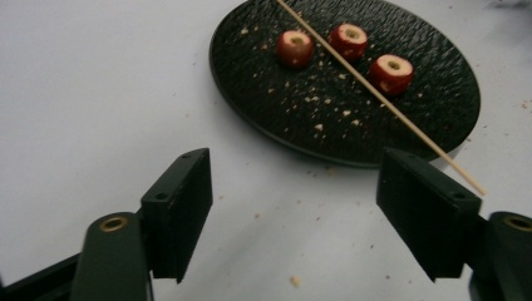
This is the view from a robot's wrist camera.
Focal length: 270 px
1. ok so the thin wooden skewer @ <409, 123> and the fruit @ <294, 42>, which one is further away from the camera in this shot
the fruit
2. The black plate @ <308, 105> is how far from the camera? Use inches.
7.7 in
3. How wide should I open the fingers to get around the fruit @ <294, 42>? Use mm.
28 mm
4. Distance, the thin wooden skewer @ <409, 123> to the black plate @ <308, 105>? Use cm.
7.1 cm
